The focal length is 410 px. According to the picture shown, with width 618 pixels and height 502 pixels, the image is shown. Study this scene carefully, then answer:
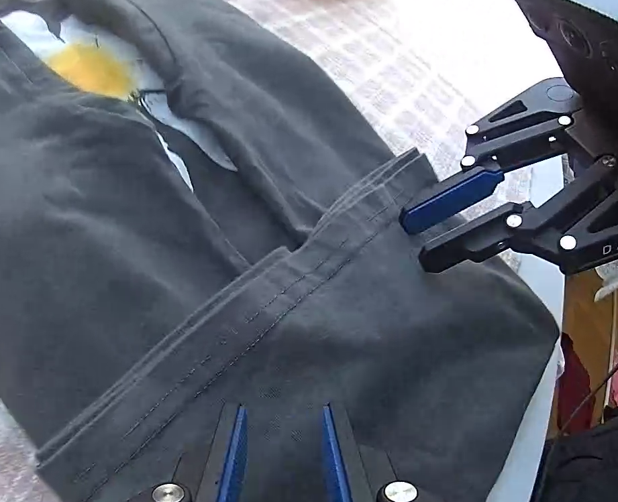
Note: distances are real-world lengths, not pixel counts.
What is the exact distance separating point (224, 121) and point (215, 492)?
18.0 centimetres

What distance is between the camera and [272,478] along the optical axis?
0.140 m

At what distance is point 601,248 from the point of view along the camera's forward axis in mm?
143

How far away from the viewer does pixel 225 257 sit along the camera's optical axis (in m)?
0.180

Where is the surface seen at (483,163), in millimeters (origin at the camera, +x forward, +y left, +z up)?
(206, -94, 49)

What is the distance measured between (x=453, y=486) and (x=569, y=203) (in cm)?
14.5

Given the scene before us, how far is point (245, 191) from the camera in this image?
206mm

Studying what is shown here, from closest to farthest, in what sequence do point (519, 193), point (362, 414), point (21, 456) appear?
1. point (21, 456)
2. point (362, 414)
3. point (519, 193)

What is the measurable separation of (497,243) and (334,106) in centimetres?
13.4

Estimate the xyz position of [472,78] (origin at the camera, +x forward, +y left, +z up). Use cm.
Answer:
(39.9, -17.7, 19.1)

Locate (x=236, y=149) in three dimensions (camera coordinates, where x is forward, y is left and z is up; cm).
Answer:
(20.6, 3.6, 5.3)

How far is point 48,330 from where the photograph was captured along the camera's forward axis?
0.445 feet

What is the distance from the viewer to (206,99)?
0.211 m

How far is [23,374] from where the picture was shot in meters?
0.129

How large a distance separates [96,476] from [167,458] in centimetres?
2.9

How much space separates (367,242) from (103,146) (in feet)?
0.446

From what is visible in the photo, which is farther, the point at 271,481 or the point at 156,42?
the point at 156,42

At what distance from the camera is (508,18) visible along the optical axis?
2.074 ft

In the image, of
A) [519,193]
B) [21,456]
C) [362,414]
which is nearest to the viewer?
[21,456]

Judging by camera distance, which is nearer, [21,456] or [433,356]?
[21,456]

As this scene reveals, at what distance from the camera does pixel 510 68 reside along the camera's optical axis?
1.568 ft

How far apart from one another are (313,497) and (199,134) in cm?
18.3
